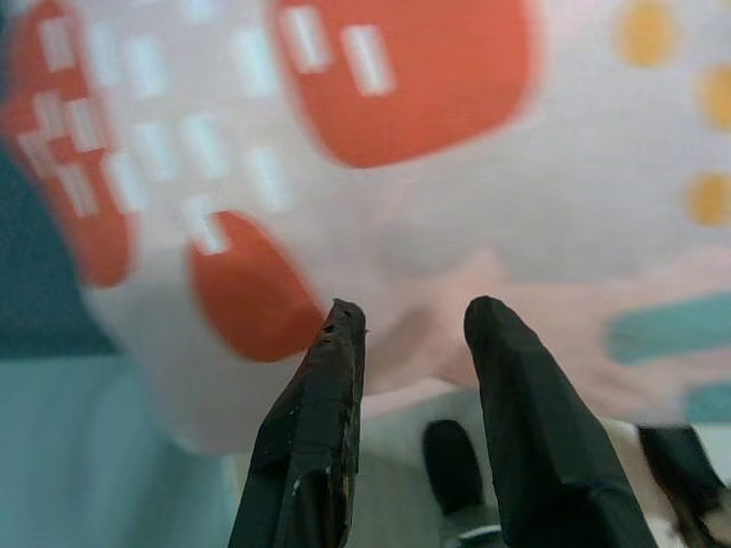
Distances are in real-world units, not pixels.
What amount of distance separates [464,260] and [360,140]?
0.042 metres

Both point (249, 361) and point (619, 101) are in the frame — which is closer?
point (619, 101)

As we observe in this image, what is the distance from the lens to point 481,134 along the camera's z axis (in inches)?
4.35

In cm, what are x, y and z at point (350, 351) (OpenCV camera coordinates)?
(-0.5, 1.4, 8.7)

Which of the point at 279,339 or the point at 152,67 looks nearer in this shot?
the point at 152,67

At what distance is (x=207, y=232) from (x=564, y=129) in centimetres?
9.6

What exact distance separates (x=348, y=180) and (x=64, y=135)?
8.7 centimetres

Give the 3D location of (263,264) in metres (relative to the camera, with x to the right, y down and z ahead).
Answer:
(-0.032, -0.003, 0.131)

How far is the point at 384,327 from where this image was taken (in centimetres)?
14.0

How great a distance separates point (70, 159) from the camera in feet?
0.440

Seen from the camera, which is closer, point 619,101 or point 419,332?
point 619,101

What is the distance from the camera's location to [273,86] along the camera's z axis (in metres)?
0.114

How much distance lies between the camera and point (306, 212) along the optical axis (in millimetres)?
123

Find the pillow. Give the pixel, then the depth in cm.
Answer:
[377,171], 11.7 cm

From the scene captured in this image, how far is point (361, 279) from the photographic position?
0.429 feet

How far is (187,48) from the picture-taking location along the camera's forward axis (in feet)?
0.385

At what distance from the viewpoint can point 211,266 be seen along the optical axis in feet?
0.435

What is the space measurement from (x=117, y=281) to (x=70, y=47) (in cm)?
6.8
